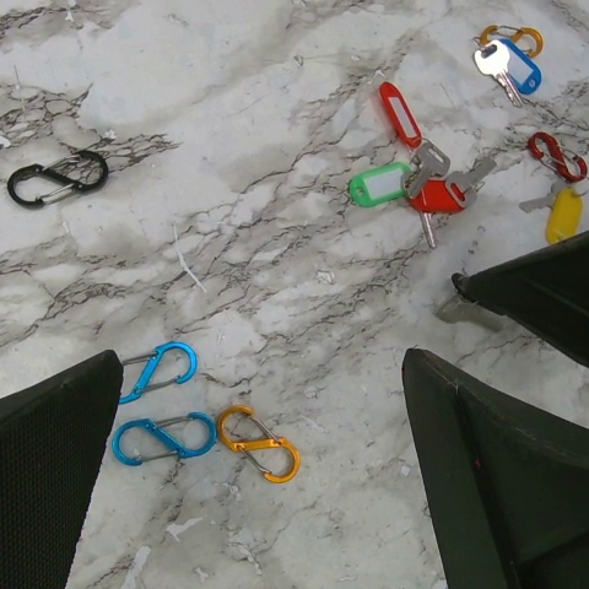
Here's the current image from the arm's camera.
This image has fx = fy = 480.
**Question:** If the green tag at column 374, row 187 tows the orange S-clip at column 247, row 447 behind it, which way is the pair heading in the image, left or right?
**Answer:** right

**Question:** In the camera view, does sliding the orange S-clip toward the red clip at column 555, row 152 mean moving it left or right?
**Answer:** right

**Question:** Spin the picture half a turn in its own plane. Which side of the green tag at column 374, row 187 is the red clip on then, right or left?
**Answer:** left

